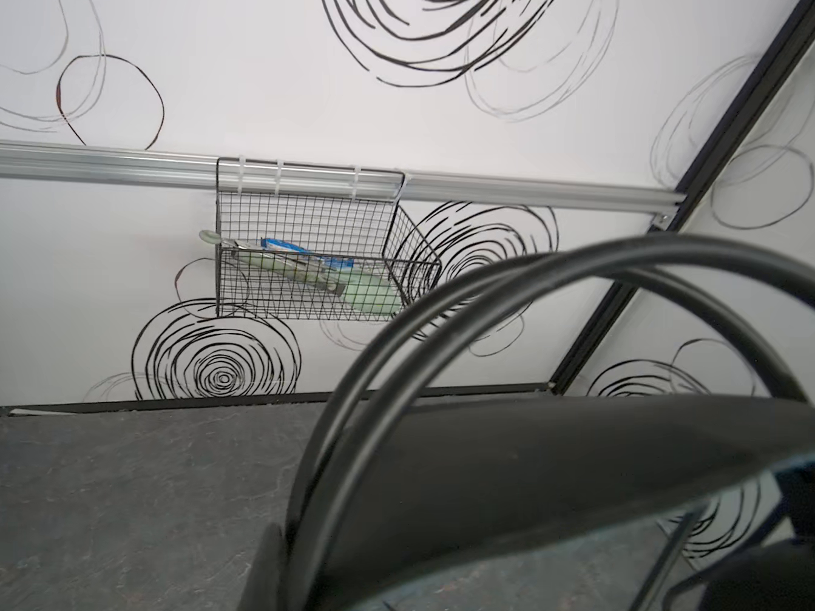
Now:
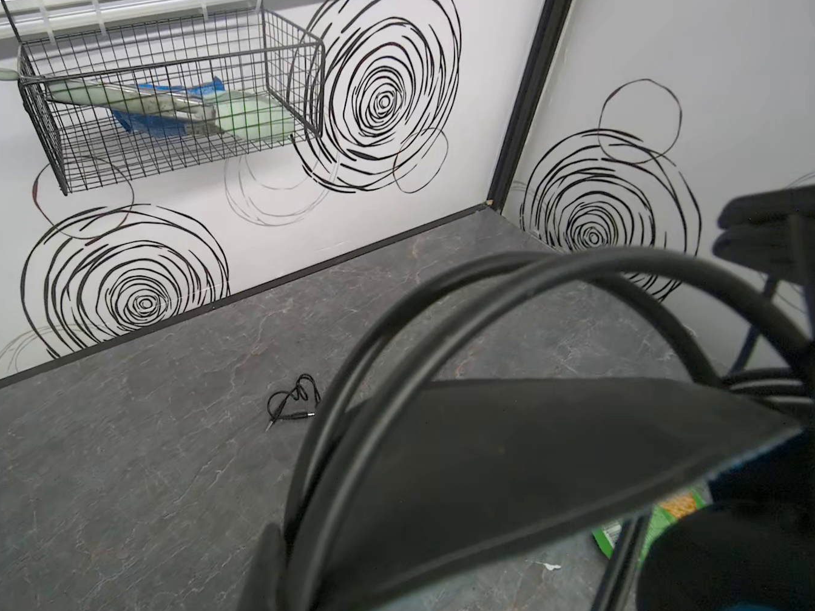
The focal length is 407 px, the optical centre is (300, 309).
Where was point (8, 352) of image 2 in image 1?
[106, 383]
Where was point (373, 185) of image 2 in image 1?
hidden
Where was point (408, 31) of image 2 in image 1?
[511, 236]
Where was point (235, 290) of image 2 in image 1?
[299, 391]
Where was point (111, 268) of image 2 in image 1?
[208, 344]
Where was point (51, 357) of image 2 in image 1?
[136, 398]
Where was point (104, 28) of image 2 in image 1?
[277, 192]
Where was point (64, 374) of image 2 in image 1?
[143, 419]
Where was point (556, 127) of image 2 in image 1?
[630, 346]
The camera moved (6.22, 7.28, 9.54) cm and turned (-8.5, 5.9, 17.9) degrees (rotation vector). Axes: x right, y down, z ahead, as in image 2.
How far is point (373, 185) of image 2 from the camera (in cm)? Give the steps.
In image 1: hidden, so can't triangulate
Depth: about 75.5 cm
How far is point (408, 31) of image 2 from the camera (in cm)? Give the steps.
In image 1: (511, 236)
Lens distortion: small, but non-square pixels can throw off triangulation
Depth: about 61.1 cm
